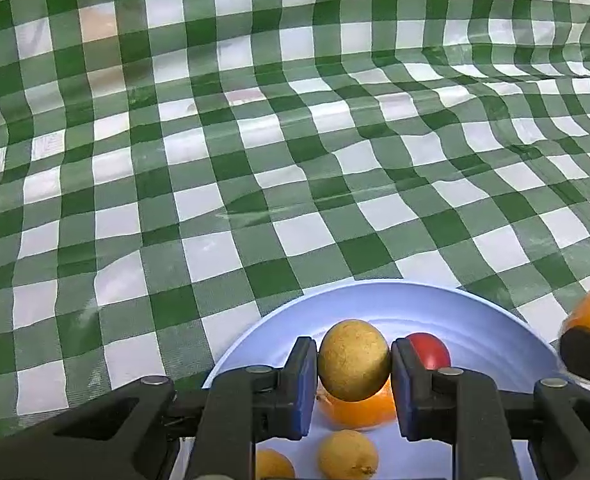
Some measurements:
Range to the spot at pixel (569, 102)? 436 millimeters.
Tell me how far into the scene the spot at pixel (322, 207) sits, measured from the camera. 326 millimeters.
Find the distance between the spot at pixel (213, 157) and the camera. 364 millimeters.
So which is further, the spot at pixel (280, 430) or the spot at pixel (177, 177)? The spot at pixel (177, 177).
Estimate depth: the spot at pixel (317, 70). 449 millimeters.
